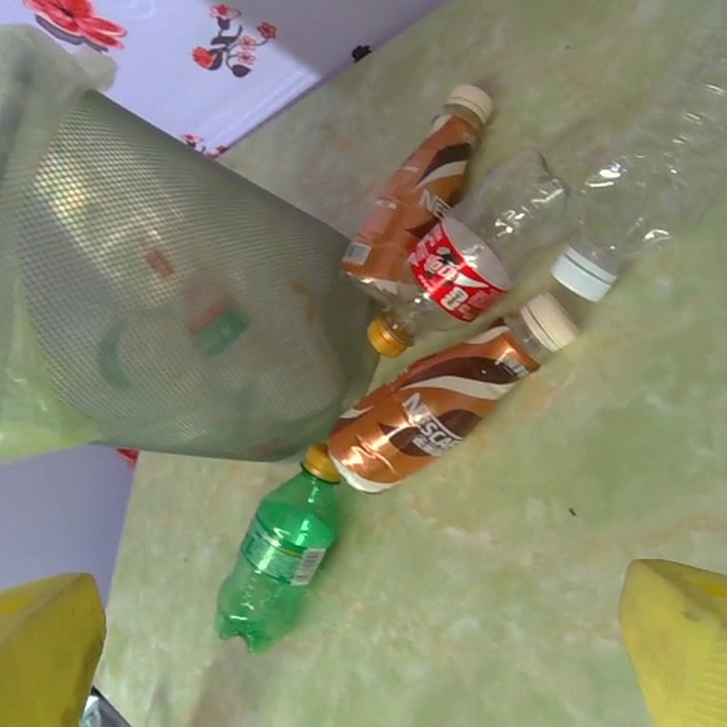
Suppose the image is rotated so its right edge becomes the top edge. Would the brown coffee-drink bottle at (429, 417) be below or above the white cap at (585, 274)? below
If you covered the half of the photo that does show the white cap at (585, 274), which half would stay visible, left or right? left
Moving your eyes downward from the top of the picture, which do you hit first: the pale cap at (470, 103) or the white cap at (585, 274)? the pale cap
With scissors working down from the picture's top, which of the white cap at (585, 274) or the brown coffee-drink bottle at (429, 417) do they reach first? the white cap
